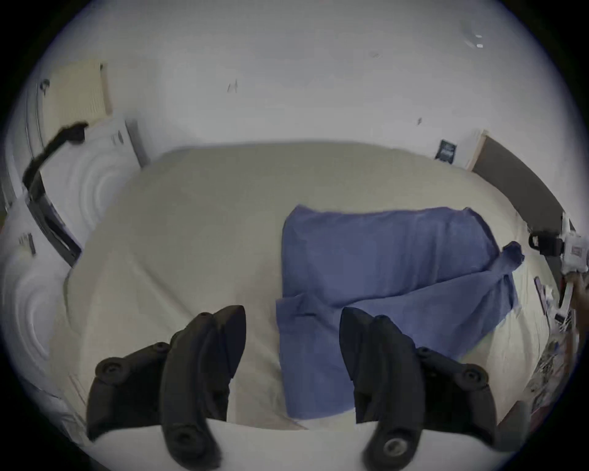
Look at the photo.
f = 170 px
(1) Compare the depth of the surface at (280, 268) and the surface at (300, 197); which is closer to the camera? Format: JSON
Solution: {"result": "surface at (280, 268)"}
(2) I'd like to know which is nearer the camera: the surface at (179, 265) or the surface at (288, 110). Format: JSON
Solution: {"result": "surface at (179, 265)"}
(3) Depth estimate for the surface at (257, 218), please. Use mm. Format: JSON
Solution: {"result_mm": 360}
(4) How far off is the surface at (367, 120) from whoever took this picture (mm)? Format: JSON
Solution: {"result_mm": 698}
(5) how far the surface at (288, 110) from the surface at (300, 197)
Use mm. Format: JSON
Solution: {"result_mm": 560}
(6) i need the depth for the surface at (373, 98)
Use mm. Format: JSON
Solution: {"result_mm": 612}
(7) Roughly how far is the surface at (373, 98) from the surface at (257, 218) in the actual scene (mm)? Format: JSON
Solution: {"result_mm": 817}
